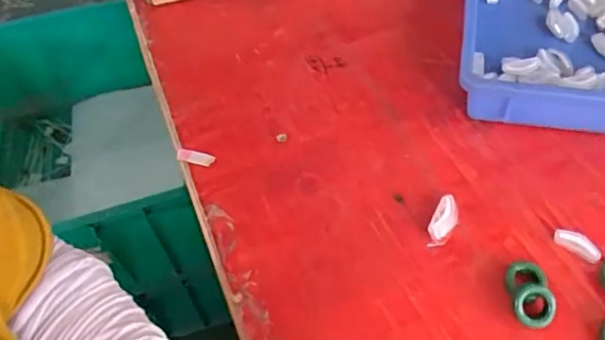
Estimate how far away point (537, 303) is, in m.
0.418
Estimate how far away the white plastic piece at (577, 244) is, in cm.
46.8
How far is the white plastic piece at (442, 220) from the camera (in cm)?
48.5
